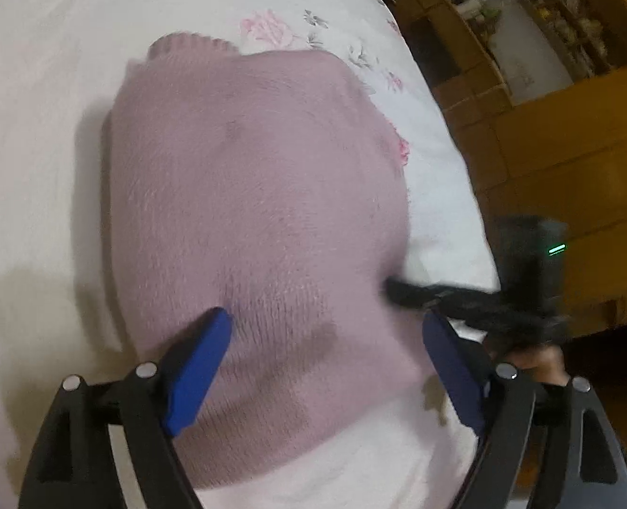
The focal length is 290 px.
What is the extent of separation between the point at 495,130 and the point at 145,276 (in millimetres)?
1651

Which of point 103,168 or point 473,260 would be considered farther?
point 473,260

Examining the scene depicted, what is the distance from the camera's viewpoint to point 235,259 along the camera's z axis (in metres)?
0.136

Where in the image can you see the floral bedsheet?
(40,117)

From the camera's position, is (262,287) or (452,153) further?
(452,153)

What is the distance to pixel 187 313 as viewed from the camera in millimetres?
112

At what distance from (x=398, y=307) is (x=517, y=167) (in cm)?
145.5

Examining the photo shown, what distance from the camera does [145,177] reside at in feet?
0.364

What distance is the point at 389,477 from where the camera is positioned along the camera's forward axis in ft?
0.604

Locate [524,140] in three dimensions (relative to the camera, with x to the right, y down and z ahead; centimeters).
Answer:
(108.4, -57.5, 112.0)

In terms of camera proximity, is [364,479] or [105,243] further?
[364,479]

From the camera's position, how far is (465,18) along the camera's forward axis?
126.5cm

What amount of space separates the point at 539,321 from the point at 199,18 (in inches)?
13.77

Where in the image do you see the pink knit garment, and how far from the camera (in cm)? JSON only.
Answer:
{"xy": [253, 210], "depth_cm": 14.4}

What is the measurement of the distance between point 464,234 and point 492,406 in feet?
1.369

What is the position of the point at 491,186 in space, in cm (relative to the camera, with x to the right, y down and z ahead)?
(92.8, -34.6, 129.0)

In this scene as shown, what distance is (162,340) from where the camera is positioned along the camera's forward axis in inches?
4.07

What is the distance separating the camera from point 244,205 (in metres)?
0.142

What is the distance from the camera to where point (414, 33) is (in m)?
1.393
